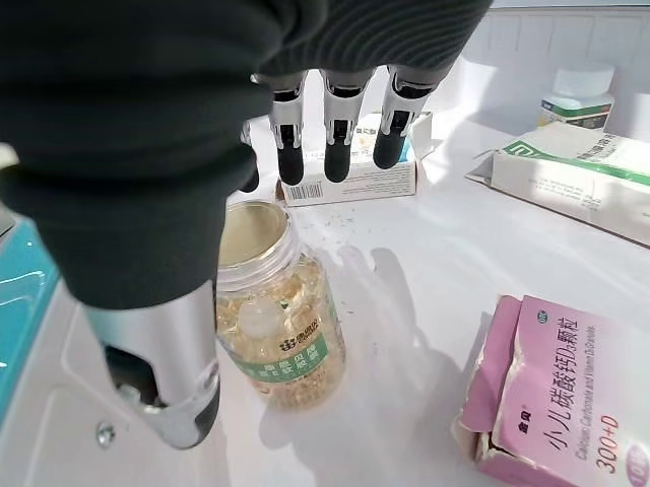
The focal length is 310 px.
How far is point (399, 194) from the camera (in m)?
0.28
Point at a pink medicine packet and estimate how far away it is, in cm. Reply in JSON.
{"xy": [556, 411], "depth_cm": 11.1}
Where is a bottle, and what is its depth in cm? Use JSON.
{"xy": [581, 101], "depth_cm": 26.6}
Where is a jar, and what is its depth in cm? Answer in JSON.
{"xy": [278, 330], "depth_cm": 12.2}
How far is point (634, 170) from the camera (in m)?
0.21
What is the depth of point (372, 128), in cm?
32.6
